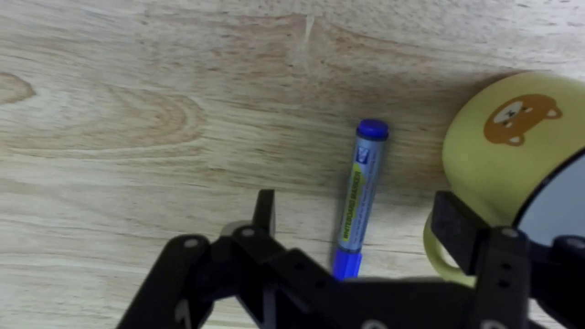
3D dist the mug seen at (498, 169) to the marker seen at (358, 197) (centimeters) ... 8.4
distance camera to the marker seen at (358, 197) (centimeters) ... 21.5
excess range of the surface at (134, 49) relative to the mug seen at (498, 169) (centimeters) ... 3.1
estimated 3D distance, the surface at (155, 214) to the surface at (472, 172) (centimeters) ... 20.0
farther one between the surface at (476, 48) and the surface at (201, 152) ... surface at (201, 152)
the surface at (466, 188) camera range (centimeters) ... 17.5
closer to viewer the surface at (155, 214) vs the surface at (479, 162) ... surface at (479, 162)
